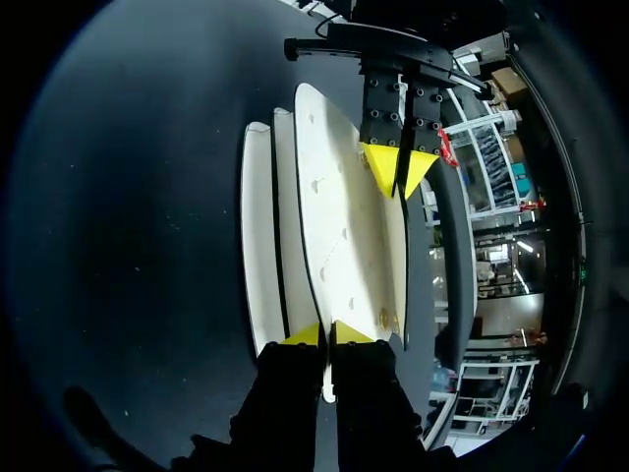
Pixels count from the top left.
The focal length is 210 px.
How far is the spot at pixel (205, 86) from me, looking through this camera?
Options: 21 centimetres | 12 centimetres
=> 12 centimetres
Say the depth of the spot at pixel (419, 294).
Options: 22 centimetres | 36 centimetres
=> 36 centimetres
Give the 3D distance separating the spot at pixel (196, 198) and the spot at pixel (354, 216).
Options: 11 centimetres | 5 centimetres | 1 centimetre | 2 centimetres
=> 11 centimetres
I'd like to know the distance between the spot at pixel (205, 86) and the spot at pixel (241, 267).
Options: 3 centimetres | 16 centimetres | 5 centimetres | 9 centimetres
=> 16 centimetres
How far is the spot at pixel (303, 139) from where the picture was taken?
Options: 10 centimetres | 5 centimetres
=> 10 centimetres
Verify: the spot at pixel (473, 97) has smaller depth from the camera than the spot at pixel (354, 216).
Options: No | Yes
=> No
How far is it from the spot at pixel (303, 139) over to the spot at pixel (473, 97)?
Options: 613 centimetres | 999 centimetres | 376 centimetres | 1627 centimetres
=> 376 centimetres
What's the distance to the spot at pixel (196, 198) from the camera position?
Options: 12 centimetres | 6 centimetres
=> 12 centimetres
